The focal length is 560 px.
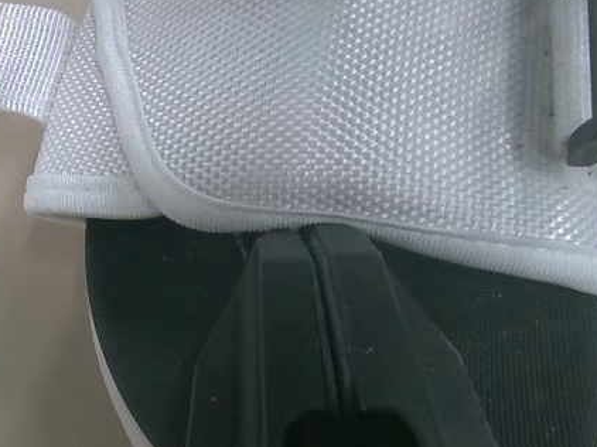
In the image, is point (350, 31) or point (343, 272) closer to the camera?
point (343, 272)

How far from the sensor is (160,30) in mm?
104

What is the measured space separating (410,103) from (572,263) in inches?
1.42

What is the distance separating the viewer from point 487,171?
9.3 centimetres

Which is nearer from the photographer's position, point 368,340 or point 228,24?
point 368,340

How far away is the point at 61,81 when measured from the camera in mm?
111

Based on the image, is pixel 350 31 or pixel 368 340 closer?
pixel 368 340

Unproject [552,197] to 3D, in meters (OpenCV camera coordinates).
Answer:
(0.041, -0.004, 0.093)

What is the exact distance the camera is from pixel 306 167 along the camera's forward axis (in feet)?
0.295

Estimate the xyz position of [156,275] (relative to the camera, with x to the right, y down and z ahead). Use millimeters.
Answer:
(-26, 9, 100)

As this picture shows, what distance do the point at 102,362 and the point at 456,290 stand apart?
6.2 cm

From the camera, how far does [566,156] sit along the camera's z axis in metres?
0.092

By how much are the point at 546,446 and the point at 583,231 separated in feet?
0.112

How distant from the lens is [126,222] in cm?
10.3

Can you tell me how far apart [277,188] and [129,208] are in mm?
29

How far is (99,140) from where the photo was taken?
0.102 m

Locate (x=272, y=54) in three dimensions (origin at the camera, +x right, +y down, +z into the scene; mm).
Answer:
(-5, -30, 98)

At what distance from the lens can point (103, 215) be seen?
10.1 centimetres

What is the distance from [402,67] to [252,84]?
26 millimetres

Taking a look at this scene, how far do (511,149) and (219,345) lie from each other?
59 mm

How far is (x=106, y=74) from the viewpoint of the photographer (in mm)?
102
